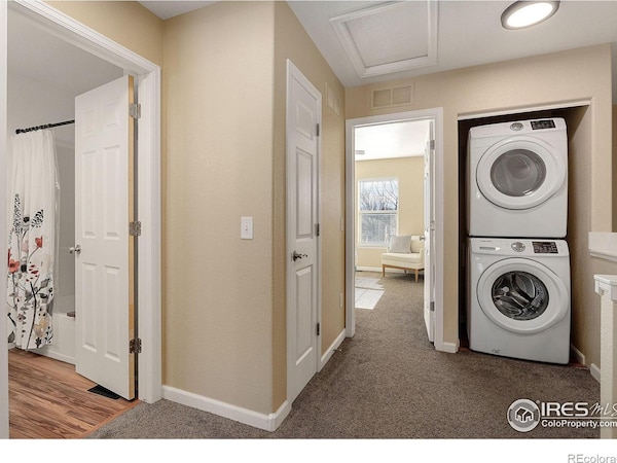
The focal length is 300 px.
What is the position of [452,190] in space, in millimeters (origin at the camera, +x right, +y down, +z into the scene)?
(1244, -351, 2624)

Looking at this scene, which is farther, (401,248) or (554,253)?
(401,248)

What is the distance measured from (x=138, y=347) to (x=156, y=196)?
3.13 feet

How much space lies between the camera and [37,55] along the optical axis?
2.26m

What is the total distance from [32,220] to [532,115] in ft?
14.8

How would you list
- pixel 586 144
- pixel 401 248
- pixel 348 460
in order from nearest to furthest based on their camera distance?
pixel 348 460
pixel 586 144
pixel 401 248

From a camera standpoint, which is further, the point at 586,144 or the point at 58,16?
the point at 586,144

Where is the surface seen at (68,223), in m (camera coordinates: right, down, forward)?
(-2.21, -0.07, 2.75)

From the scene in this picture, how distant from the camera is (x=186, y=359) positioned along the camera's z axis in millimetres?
1845

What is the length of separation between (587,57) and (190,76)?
9.40 feet

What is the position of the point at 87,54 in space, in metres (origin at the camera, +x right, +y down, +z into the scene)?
(-1.63, -1.31, 2.21)

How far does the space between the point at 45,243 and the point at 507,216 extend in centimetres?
377

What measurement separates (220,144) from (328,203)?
1071 millimetres

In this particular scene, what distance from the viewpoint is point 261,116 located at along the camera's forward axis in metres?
1.62

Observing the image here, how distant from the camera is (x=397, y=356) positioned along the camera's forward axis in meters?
2.56

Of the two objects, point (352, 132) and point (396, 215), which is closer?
point (352, 132)

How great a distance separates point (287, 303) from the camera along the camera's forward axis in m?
1.74

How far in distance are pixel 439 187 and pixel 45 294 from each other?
11.1ft

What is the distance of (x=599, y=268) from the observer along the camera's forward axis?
2.20 m

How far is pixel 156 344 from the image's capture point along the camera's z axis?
73.5 inches

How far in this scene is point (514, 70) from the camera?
96.7 inches

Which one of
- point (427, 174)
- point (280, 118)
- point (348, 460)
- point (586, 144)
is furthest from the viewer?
point (427, 174)

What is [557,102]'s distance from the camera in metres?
2.36
